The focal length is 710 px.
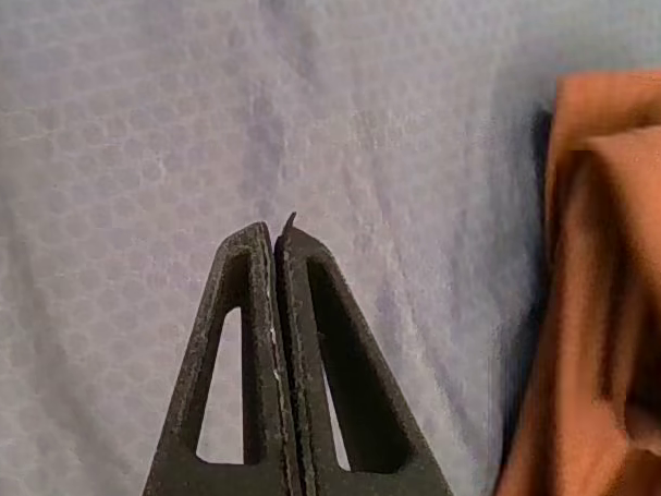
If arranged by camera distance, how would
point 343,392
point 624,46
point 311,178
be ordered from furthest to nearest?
point 624,46, point 311,178, point 343,392

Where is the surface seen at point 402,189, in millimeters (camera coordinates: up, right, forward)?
(21, 24, 267)

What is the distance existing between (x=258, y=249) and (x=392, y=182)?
160 mm

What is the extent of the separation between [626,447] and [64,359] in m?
0.208

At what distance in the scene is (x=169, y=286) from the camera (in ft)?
0.668

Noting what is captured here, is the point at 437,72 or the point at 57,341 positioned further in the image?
the point at 437,72

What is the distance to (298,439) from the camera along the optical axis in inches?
3.31

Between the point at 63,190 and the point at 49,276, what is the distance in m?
0.025

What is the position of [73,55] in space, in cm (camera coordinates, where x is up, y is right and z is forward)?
(5.5, -7.3, 19.4)

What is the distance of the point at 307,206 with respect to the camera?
236 millimetres

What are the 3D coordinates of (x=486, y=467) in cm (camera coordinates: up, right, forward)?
(-8.0, 5.5, 26.9)

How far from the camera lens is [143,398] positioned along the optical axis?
0.192 m

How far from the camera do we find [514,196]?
300mm

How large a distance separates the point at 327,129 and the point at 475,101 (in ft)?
0.249

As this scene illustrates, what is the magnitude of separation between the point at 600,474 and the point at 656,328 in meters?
0.057

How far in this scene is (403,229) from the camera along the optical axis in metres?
0.264

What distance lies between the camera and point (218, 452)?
0.681 ft

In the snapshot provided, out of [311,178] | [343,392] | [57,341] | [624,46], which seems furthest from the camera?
[624,46]

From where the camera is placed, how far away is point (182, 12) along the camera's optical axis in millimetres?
217

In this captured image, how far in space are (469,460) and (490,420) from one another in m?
0.018

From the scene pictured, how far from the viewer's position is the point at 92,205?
192 mm

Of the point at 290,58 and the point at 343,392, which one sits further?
the point at 290,58

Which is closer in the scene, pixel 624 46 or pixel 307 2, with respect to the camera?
pixel 307 2
